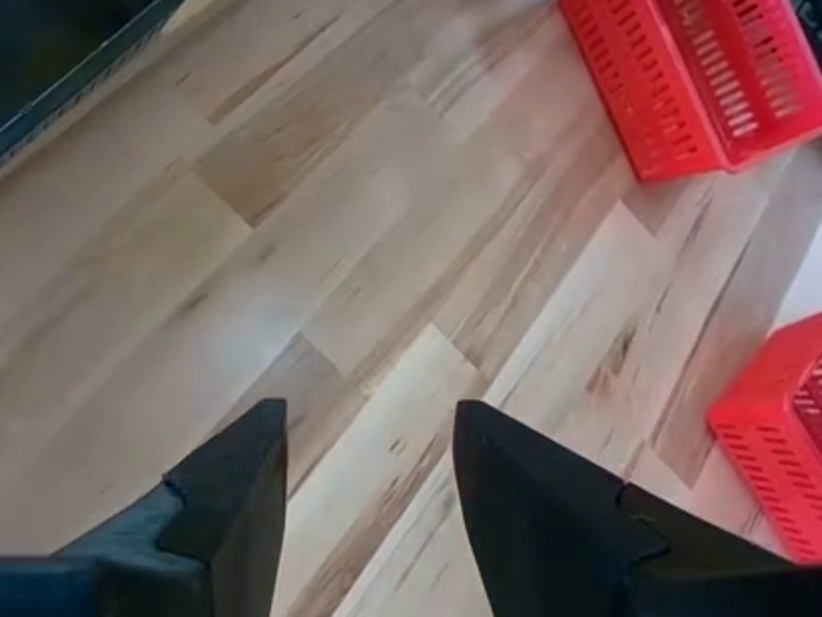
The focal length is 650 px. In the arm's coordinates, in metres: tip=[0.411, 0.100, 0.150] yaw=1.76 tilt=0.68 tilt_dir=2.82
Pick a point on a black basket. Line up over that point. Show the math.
Black basket: at (24, 20)
Where the gripper would land: (200, 456)
Gap right in the image ≈ -0.077 m
Gap up in the image ≈ 0.152 m
Image right, in the arm's axes = (cos(yaw), sin(yaw)) = (cos(1.76), sin(1.76)) = (-0.188, 0.982)
Image up, in the arm's axes = (-sin(yaw), cos(yaw)) = (-0.982, -0.188)
Move = gap right × image right + gap up × image up = -0.077 × (-0.188, 0.982) + 0.152 × (-0.982, -0.188) = (-0.135, -0.104) m
New position = tip + move = (0.411, 0.100) + (-0.135, -0.104) = (0.276, -0.004) m
Length of the move = √((-0.135)² + (-0.104)²) = 0.170 m
Lined up before moving (within 0.02 m)? 0.170 ≥ 0.02, so no
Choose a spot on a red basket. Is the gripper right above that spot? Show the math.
Red basket: at (747, 106)
Where the gripper would land: (200, 456)
Gap right in the image ≈ 0.335 m
Gap up in the image ≈ 0.218 m
Image right, in the arm's axes = (cos(yaw), sin(yaw)) = (cos(1.76), sin(1.76)) = (-0.188, 0.982)
Image up, in the arm's axes = (-sin(yaw), cos(yaw)) = (-0.982, -0.188)
Move = gap right × image right + gap up × image up = 0.335 × (-0.188, 0.982) + 0.218 × (-0.982, -0.188) = (-0.277, 0.288) m
New position = tip + move = (0.411, 0.100) + (-0.277, 0.288) = (0.134, 0.388) m
Length of the move = √((-0.277)² + 0.288²) = 0.400 m
Lined up (within 0.02 m)? 0.400 ≥ 0.02, so no
